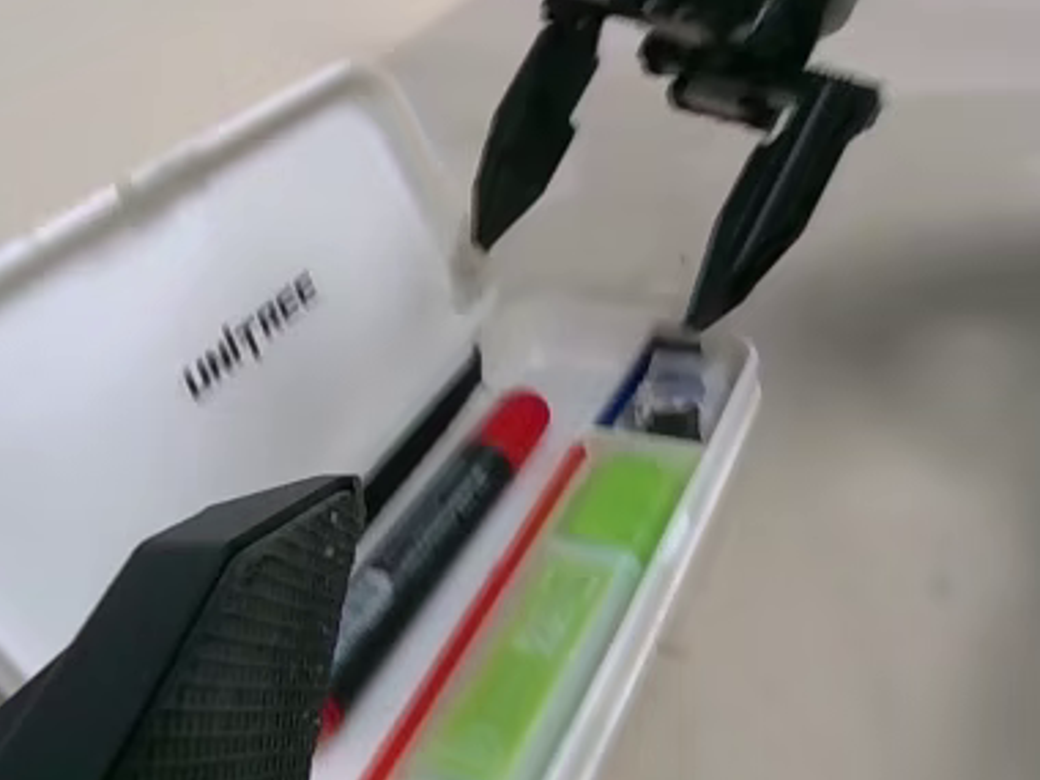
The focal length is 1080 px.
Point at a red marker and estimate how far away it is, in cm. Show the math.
Position in the image: (417, 554)
Edge pixels: (386, 534), (442, 573)
Size in the image = √((442 - 386)² + (573 - 534)²) = 68 px
Actual size ≈ 1.7 cm
Distance from the camera = focal length × actual size / size in the image = 1080 × 1.7 / 68 = 27.0 cm
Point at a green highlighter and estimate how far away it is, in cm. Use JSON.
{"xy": [477, 767], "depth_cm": 21.8}
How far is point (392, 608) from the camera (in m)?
0.25
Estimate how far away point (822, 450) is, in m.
0.32
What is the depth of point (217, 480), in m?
0.27
